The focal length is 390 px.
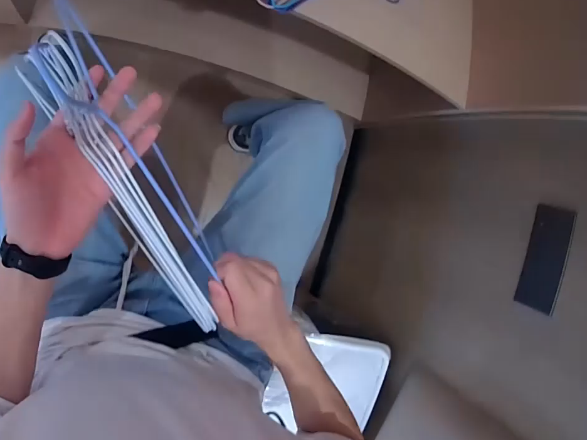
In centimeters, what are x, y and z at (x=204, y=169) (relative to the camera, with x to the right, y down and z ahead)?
(-22.8, -13.5, 99.4)

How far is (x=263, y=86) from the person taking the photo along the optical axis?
101.0cm

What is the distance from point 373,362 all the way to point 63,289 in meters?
0.580

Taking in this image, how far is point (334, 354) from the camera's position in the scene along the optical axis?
2.270 feet

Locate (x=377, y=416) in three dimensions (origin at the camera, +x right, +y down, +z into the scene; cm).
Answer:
(19.8, 39.7, 72.8)

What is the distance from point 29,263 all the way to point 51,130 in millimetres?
109

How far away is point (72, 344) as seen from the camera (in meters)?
0.393

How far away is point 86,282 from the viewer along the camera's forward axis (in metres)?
0.445

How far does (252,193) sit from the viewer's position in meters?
0.546

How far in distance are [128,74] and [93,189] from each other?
0.337ft

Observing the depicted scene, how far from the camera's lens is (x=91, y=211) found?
0.287 metres

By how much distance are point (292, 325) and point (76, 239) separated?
0.259m

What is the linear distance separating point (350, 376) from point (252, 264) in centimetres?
43.6

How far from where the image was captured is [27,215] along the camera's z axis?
243mm

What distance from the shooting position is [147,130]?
11.72 inches

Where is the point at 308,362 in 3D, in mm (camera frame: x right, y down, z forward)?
(23, 170, 448)

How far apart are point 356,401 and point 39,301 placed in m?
0.644

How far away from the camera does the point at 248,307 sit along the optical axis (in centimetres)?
37.6
